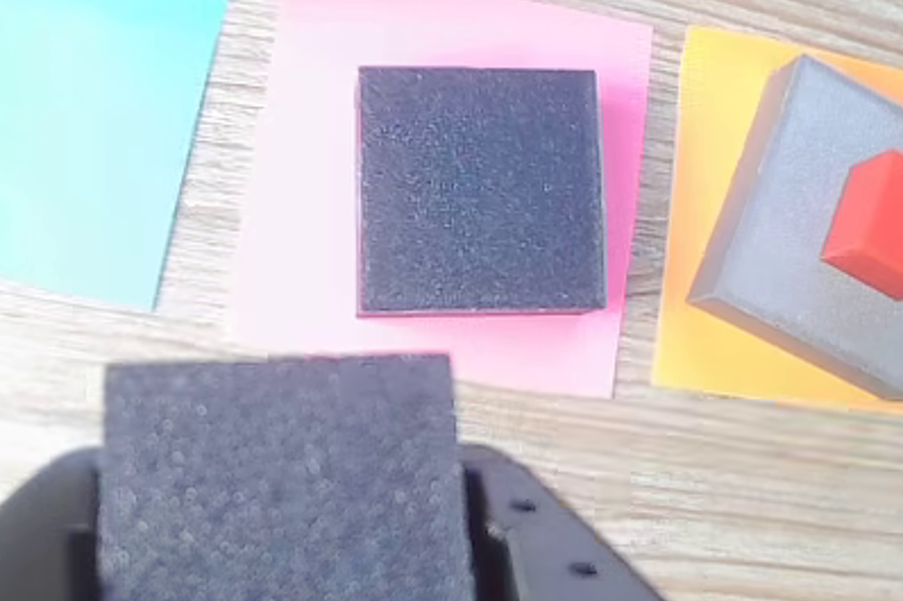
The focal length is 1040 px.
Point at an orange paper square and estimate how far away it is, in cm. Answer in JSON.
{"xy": [731, 352], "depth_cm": 29.4}
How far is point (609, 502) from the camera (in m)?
0.286
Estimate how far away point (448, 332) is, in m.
0.295
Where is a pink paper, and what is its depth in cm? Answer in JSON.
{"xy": [348, 23], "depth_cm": 31.9}
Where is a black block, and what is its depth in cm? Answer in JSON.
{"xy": [479, 162], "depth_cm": 28.4}
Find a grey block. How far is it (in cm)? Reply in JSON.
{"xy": [765, 280], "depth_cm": 27.6}
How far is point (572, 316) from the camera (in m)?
0.296
